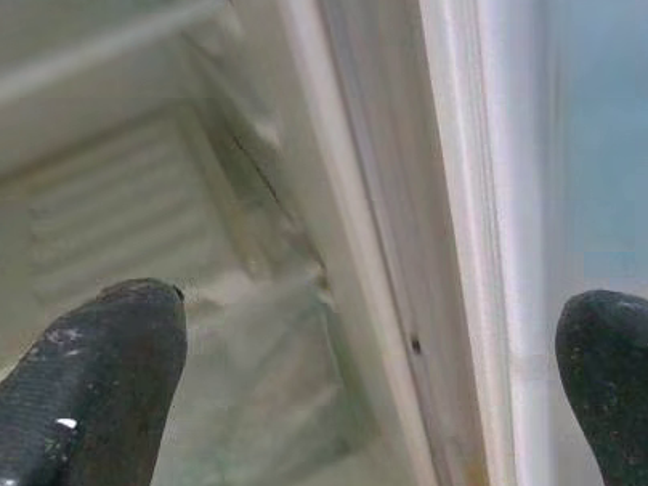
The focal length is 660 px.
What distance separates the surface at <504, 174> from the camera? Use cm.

13.2

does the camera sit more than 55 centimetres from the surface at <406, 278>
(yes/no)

No

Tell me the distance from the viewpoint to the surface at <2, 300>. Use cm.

44.9

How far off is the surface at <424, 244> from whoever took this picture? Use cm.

28.6

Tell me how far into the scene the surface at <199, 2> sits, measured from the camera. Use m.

0.326

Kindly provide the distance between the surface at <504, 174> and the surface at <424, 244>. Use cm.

15.5

